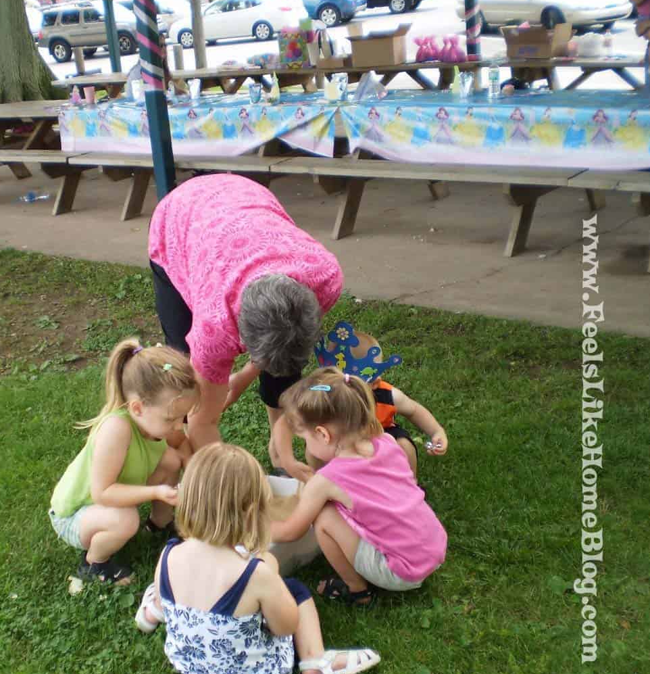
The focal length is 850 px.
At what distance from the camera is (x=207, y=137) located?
681 cm

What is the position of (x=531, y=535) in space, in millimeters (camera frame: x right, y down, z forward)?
(664, 637, 2750)

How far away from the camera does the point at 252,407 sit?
375cm

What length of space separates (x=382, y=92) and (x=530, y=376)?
10.9 feet

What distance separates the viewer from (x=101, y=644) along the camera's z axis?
8.04ft

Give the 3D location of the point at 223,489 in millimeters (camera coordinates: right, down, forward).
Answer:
(-250, 374, 2097)

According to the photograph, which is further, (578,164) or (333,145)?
(333,145)

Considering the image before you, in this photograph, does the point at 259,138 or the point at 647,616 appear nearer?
the point at 647,616

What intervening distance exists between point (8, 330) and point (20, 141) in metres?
4.62

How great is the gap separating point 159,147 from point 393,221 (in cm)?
242

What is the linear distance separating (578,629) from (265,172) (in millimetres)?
4694

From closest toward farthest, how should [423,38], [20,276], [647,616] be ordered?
[647,616]
[20,276]
[423,38]

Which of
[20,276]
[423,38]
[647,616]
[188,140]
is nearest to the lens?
[647,616]

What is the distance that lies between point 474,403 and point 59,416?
1.82 meters

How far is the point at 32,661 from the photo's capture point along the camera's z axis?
240cm

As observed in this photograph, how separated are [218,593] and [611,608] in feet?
3.74

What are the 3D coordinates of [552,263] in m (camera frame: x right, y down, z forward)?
(1.42, -0.46, 5.35)

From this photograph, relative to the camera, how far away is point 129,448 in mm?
2612

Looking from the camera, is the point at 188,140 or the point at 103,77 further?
the point at 103,77

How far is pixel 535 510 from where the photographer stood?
2.87 meters

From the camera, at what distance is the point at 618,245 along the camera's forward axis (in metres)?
5.54

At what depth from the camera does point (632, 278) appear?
16.3ft

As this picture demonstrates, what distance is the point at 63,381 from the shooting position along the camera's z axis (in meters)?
4.18
